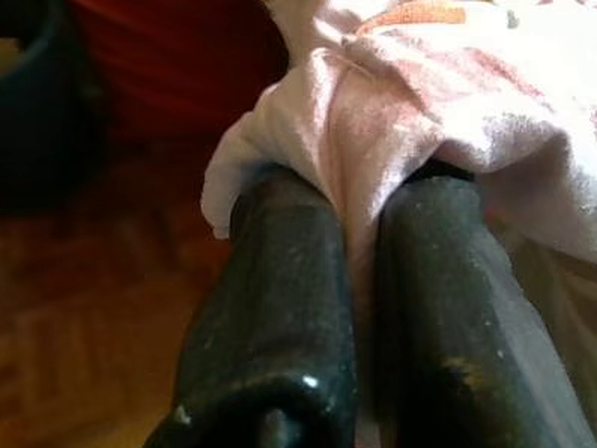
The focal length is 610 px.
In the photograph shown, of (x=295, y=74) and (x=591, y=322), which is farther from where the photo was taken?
(x=591, y=322)

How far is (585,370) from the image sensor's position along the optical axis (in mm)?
398

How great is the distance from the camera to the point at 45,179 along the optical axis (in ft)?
3.192

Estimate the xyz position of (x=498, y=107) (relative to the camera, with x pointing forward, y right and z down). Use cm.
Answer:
(8.2, 2.8, -1.6)

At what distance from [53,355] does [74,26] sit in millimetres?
505

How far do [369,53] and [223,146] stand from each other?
2.9 centimetres

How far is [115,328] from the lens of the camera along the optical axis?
908mm

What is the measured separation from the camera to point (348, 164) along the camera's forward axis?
0.246 feet

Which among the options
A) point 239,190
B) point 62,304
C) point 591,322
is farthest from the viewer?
point 62,304

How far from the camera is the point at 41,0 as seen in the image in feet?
3.192

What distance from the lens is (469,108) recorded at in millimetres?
79

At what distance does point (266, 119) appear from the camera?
87 mm

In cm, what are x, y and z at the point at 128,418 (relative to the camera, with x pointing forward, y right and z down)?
(84.6, -23.4, 26.8)

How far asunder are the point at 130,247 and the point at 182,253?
0.090m

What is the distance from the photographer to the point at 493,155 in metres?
0.080

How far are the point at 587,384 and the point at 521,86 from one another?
373 mm

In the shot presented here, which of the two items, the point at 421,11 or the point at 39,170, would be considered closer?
the point at 421,11

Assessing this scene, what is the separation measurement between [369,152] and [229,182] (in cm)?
3.1

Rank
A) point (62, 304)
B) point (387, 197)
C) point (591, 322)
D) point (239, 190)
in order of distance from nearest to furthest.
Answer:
point (387, 197), point (239, 190), point (591, 322), point (62, 304)

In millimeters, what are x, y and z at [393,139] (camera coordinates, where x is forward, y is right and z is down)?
(73, 12, -10)

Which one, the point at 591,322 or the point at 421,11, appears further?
the point at 591,322

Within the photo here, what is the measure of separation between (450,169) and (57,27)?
3.037ft

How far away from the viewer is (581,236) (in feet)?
0.307
